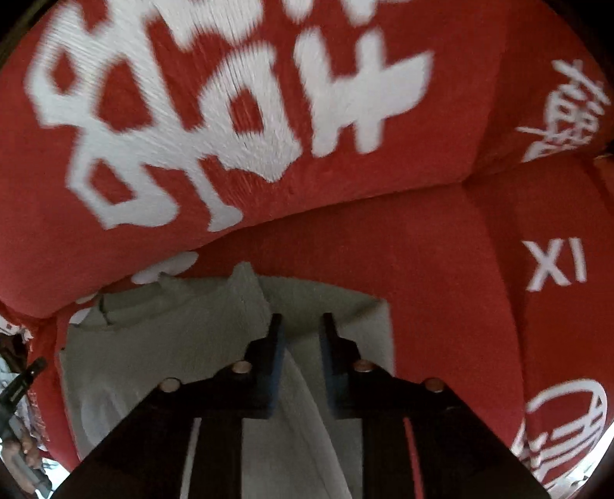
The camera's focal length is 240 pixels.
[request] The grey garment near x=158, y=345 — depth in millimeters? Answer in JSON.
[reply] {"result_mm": 177}
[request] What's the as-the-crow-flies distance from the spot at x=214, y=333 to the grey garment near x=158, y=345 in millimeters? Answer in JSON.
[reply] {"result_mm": 67}
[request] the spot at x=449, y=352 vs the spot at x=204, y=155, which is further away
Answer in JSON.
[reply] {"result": "spot at x=449, y=352"}
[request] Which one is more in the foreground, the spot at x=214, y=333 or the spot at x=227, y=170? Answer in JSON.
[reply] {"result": "spot at x=227, y=170"}
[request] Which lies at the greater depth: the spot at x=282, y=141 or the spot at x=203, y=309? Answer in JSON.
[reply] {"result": "spot at x=203, y=309"}
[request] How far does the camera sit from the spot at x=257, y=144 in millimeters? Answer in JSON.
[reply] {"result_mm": 103}
